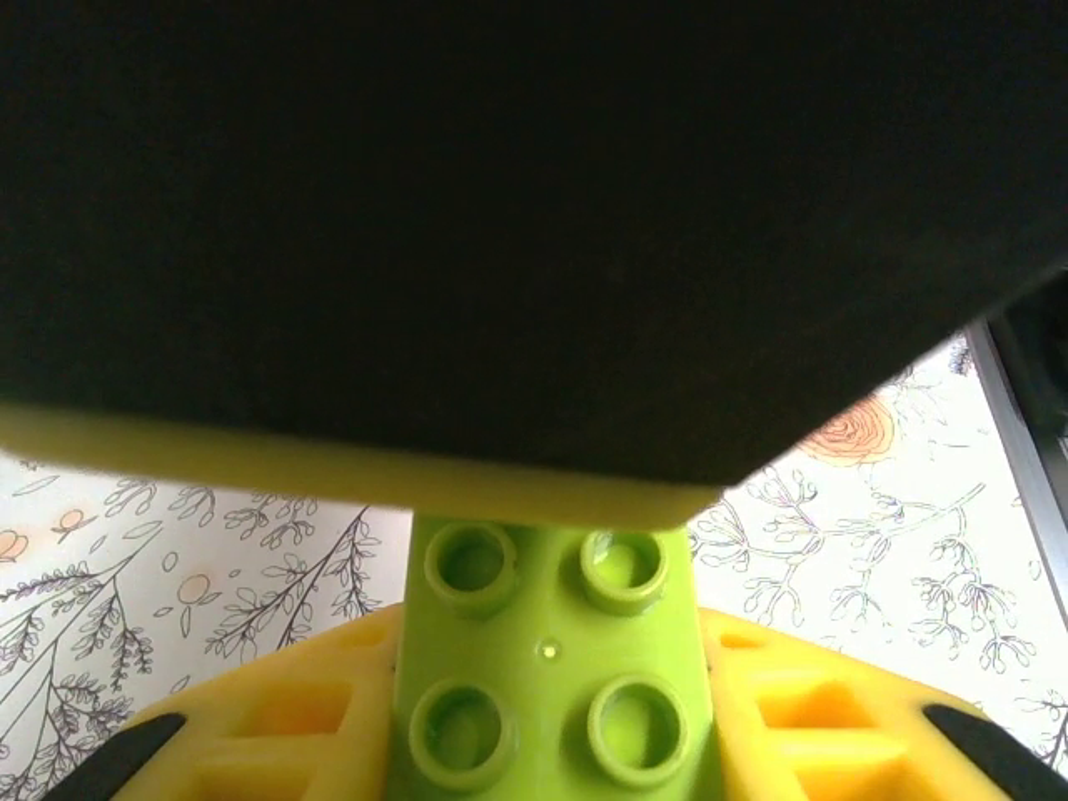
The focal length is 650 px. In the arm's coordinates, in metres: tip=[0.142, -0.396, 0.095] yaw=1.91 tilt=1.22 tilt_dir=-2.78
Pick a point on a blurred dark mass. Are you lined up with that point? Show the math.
Blurred dark mass: at (534, 217)
Going straight down, the gripper lands at: (552, 639)
Gap right in the image: about 0.003 m
Gap up in the image: about -0.020 m (as if seen from straight overhead; perspective puts the point's pixel above the landing spot)
Image right, in the arm's axes = (cos(yaw), sin(yaw)) = (cos(1.91), sin(1.91)) = (-0.333, 0.943)
Image up, in the arm's axes = (-sin(yaw), cos(yaw)) = (-0.943, -0.333)
Move = gap right * image right + gap up * image up = 0.003 * (-0.333, 0.943) + (-0.020) * (-0.943, -0.333) = (0.018, 0.009) m
Goal = tip + move = (0.142, -0.396) + (0.018, 0.009) = (0.160, -0.387) m
Distance to move = sqrt(0.018^2 + 0.009^2) = 0.02012 m
Lined up (within 0.02 m)? 0.02012 >= 0.02, so no
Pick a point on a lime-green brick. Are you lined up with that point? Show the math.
Lime-green brick: at (543, 710)
Going straight down, the gripper lands at: (552, 639)
Gap right in the image: about 0.000 m
Gap up in the image: about -0.017 m
Image right, in the arm's axes = (cos(yaw), sin(yaw)) = (cos(1.91), sin(1.91)) = (-0.333, 0.943)
Image up, in the arm's axes = (-sin(yaw), cos(yaw)) = (-0.943, -0.333)
Move = gap right * image right + gap up * image up = 0.000 * (-0.333, 0.943) + (-0.017) * (-0.943, -0.333) = (0.016, 0.006) m
Goal = tip + move = (0.142, -0.396) + (0.016, 0.006) = (0.158, -0.390) m
Distance to move = sqrt(0.016^2 + 0.006^2) = 0.017 m
Lined up (within 0.02 m)? 0.017 < 0.02, so yes
